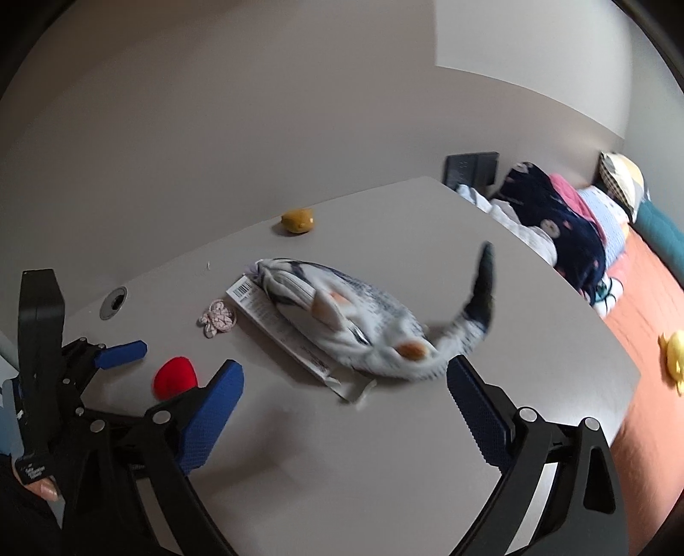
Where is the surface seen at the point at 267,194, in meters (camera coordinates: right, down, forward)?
(-0.109, -0.135, 0.348)

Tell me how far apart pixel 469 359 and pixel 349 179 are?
31.4 centimetres

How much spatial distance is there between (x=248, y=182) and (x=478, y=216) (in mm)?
340

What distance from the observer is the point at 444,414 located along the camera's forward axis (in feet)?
0.592

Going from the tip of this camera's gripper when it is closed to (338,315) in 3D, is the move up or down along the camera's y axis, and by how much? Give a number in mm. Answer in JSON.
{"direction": "up", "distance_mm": 21}

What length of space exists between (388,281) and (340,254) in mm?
70

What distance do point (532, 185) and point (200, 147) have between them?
599 mm

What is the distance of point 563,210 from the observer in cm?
37.7

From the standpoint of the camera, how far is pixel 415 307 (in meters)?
0.252

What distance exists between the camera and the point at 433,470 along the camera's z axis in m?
0.152

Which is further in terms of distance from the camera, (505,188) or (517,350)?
(505,188)

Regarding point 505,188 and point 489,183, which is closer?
point 505,188

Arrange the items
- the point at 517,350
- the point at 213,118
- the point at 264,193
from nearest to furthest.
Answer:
the point at 517,350 → the point at 213,118 → the point at 264,193

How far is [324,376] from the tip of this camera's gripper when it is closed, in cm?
6.4

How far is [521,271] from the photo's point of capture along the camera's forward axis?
274mm

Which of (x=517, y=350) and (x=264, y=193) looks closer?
(x=517, y=350)

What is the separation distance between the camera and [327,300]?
15.7 centimetres

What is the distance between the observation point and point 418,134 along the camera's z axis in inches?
14.77

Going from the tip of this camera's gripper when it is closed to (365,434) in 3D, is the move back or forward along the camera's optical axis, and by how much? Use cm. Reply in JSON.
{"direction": "forward", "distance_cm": 4.7}

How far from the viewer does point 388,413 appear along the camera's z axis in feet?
0.611

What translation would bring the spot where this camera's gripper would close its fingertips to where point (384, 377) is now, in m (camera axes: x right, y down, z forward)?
(0.032, 0.037, 0.078)

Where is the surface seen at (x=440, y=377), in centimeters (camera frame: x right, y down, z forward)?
(8.1, 7.4, 20.2)

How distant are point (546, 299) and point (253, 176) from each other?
405mm

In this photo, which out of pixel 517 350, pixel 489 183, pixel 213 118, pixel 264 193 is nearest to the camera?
pixel 517 350

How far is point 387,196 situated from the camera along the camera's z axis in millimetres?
397

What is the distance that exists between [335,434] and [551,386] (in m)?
0.203

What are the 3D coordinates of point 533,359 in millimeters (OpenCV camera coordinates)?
(183, 68, 199)
